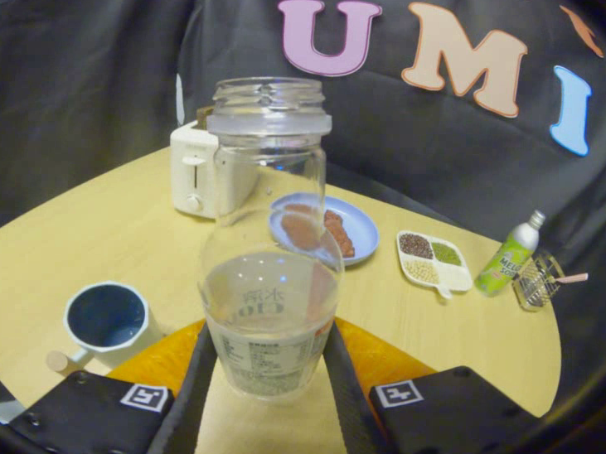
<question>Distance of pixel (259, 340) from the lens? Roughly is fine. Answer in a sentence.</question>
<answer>It's roughly 4 in from the lens.</answer>
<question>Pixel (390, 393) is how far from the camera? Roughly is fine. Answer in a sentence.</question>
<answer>It's 3 in away.</answer>
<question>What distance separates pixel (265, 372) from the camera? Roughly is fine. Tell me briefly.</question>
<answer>4 in.</answer>
